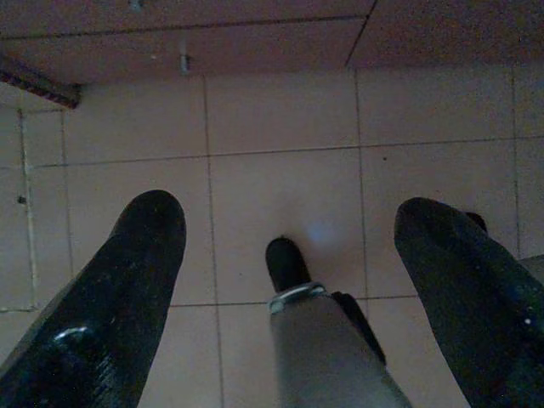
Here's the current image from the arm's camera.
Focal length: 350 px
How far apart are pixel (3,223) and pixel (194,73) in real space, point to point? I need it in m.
approx. 0.488 m

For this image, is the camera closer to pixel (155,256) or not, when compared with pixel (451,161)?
yes

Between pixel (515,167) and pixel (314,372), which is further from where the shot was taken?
pixel (515,167)

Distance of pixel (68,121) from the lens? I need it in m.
approx. 0.671 m

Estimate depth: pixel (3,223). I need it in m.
approx. 0.684 m

